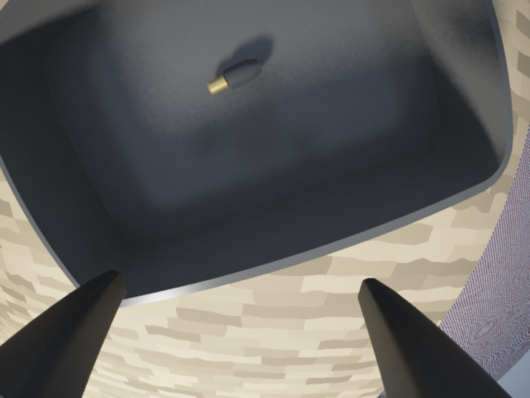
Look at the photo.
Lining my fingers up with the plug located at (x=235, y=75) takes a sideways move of 0.007 meters left.
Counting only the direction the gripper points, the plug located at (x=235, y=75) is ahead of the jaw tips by 0.094 meters.
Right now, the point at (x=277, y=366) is 0.296 meters from the gripper tips.
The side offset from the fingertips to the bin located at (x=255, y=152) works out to 0.005 meters right.
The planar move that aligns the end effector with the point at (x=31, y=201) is 0.149 meters left and 0.023 meters up.
